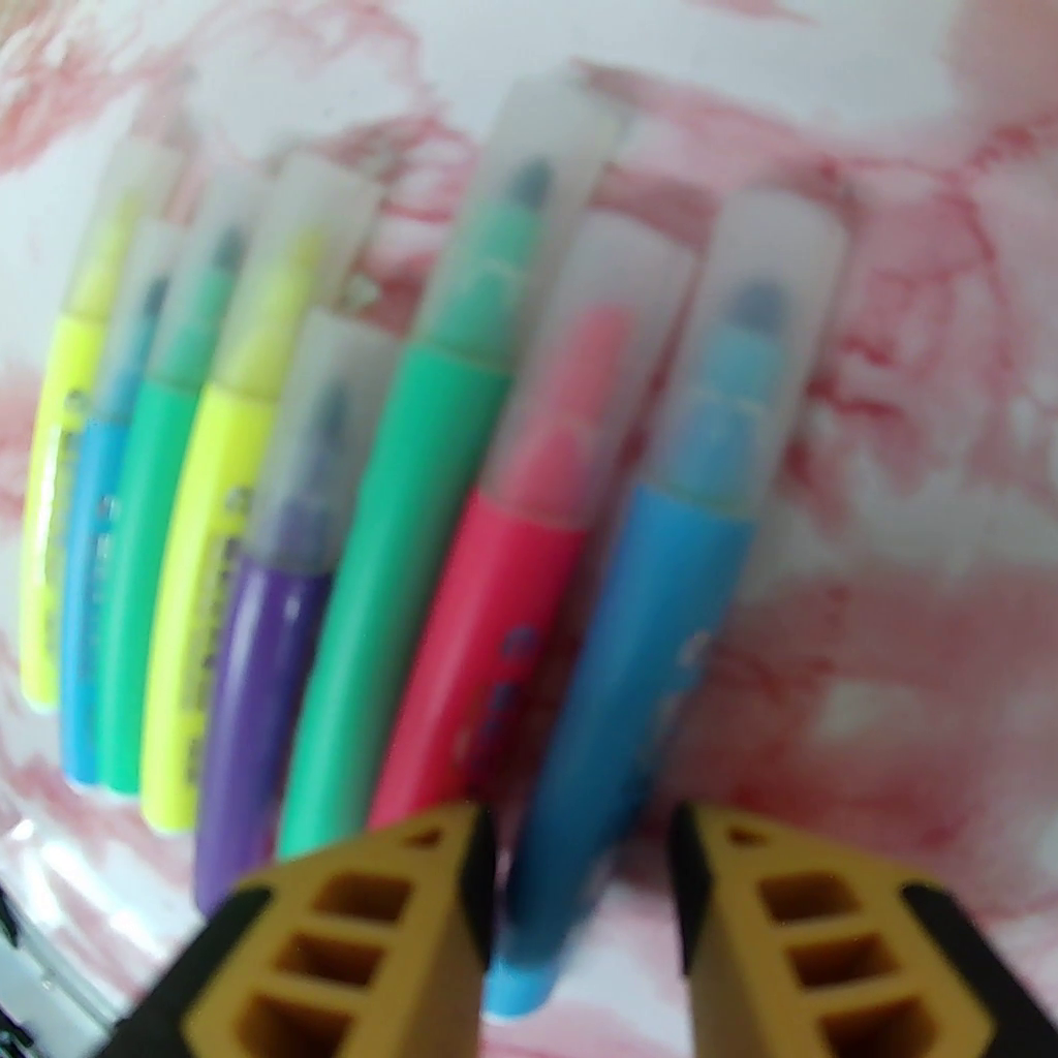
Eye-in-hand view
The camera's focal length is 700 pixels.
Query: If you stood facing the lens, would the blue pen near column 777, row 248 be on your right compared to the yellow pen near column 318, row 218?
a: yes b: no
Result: b
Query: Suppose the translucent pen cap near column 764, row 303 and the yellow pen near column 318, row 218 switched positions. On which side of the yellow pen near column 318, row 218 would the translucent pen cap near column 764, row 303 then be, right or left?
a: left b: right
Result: a
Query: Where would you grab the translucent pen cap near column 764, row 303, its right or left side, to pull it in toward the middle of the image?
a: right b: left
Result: b
